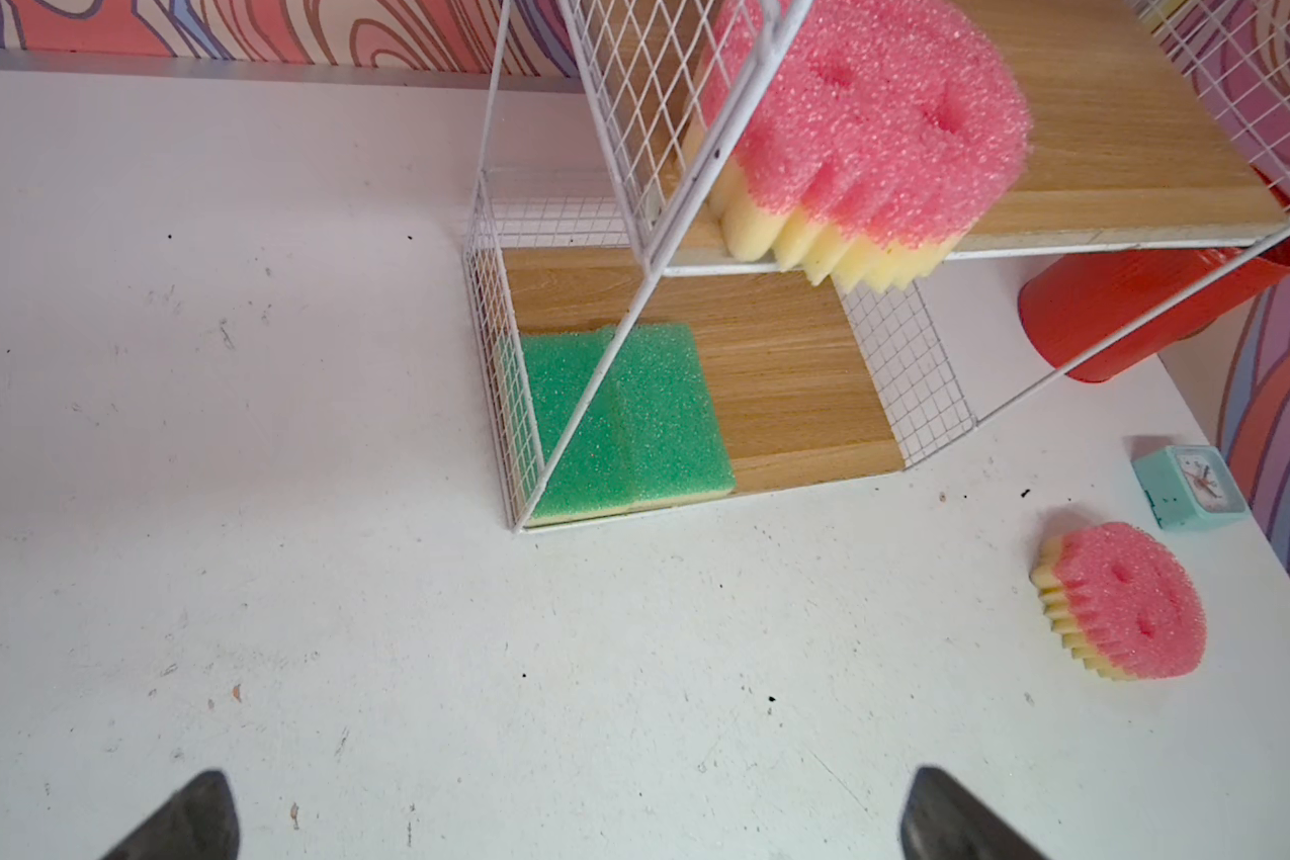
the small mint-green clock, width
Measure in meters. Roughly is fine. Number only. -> 0.06
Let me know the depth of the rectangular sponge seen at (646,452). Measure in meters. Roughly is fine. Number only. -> 0.42
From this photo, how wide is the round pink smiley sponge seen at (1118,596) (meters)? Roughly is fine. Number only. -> 0.10
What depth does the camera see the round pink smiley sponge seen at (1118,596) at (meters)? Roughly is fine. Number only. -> 0.46
